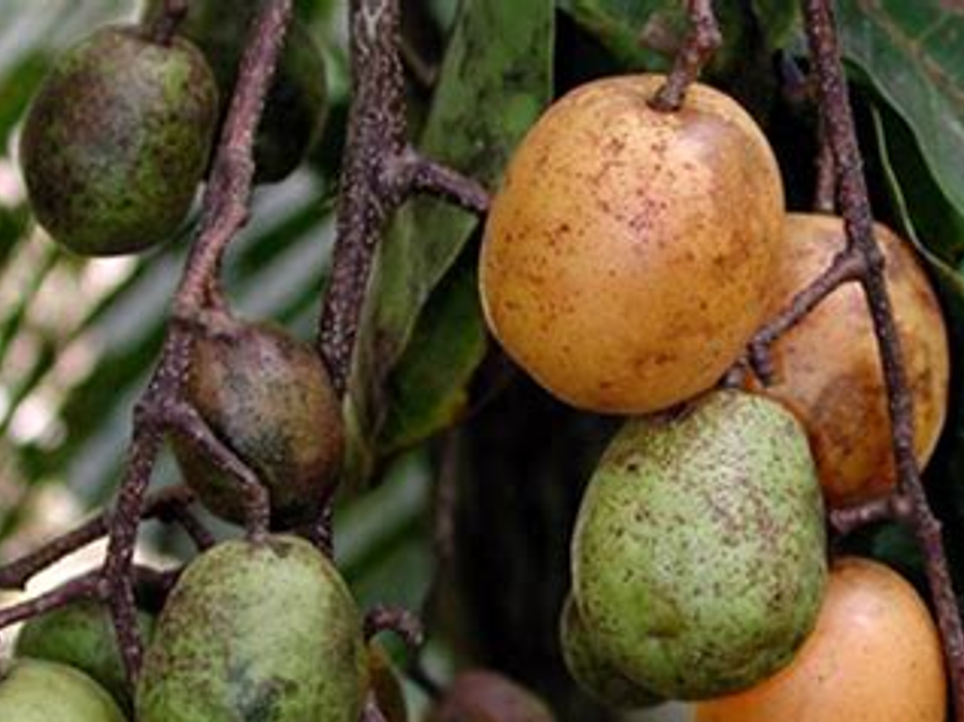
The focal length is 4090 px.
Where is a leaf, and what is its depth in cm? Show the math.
Pixel: (435, 365)
Opposite edges: (386, 456), (474, 262)
Size in the image = √((474 - 386)² + (456 - 262)²) = 213 px
Physical size ≈ 3.0 cm
Distance = focal length · physical size / size in the image = 4090 · 3.0 / 213 = 57.6 cm
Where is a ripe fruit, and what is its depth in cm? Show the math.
Pixel: (632, 244)
Opposite edges: (574, 401), (692, 86)
Size in the image = √((692 - 574)² + (401 - 86)²) = 336 px
Physical size ≈ 3.9 cm
Distance = focal length · physical size / size in the image = 4090 · 3.9 / 336 = 47.5 cm
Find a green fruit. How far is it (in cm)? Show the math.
Pixel: (701, 547)
Opposite edges: (671, 696), (735, 392)
Size in the image = √((735 - 671)² + (696 - 392)²) = 311 px
Physical size ≈ 3.6 cm
Distance = focal length · physical size / size in the image = 4090 · 3.6 / 311 = 47.3 cm
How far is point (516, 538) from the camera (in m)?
0.751
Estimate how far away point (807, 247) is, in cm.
50.5
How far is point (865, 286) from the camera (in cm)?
49.0
